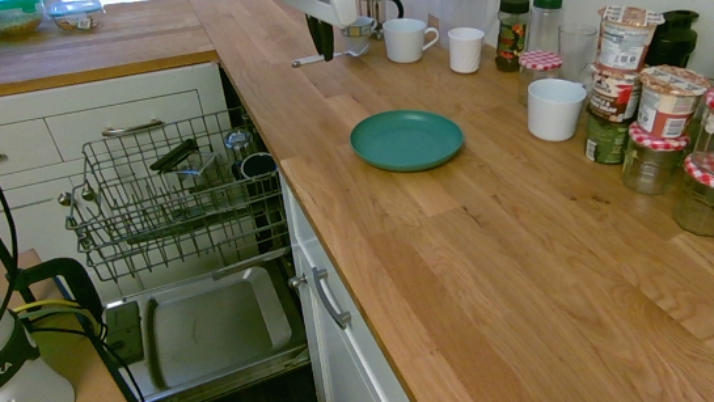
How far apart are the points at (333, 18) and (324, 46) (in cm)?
9.8
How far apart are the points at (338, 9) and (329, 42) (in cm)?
12.7
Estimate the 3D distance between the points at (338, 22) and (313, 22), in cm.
9.8
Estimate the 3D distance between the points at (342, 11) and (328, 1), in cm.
4.0
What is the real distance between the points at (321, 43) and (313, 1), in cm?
9.4
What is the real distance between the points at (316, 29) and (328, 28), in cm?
2.9
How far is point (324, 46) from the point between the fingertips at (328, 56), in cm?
3.6
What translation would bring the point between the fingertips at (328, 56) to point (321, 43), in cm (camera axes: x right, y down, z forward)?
-0.8, -2.0, -3.1
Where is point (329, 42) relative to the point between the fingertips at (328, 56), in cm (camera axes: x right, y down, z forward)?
0.9, -2.2, -3.4
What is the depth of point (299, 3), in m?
0.983
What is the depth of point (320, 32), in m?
0.998
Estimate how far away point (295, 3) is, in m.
0.993
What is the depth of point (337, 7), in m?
0.895
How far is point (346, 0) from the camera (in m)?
0.900
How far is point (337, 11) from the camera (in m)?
0.901
